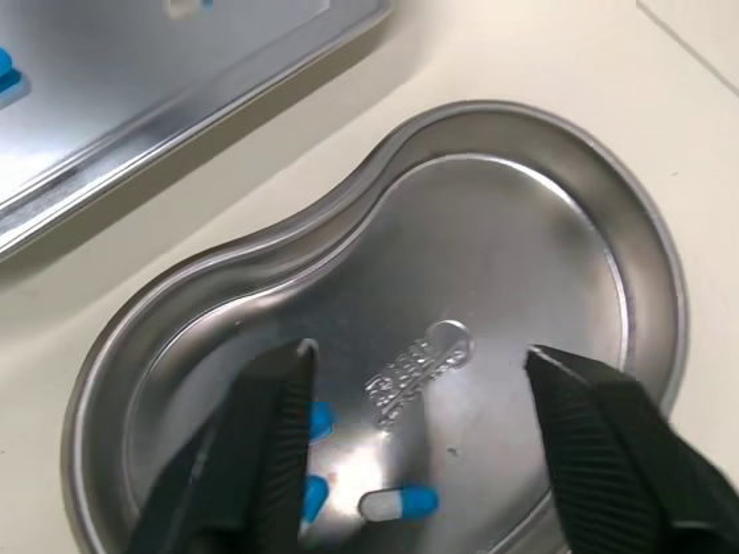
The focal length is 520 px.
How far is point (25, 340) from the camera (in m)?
0.138
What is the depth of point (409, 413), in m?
0.153
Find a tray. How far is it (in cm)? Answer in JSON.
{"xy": [489, 234], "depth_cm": 17.3}
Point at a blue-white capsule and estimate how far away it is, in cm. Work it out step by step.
Position in the image: (410, 503)
Opposite edges: (358, 507), (438, 501)
Apparent size = √((438 - 358)² + (507 - 501)²) = 80 px
Real size ≈ 2.2 cm
Depth = focal length × real size / apparent size = 520 × 2.2 / 80 = 14.3 cm
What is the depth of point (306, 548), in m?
0.137
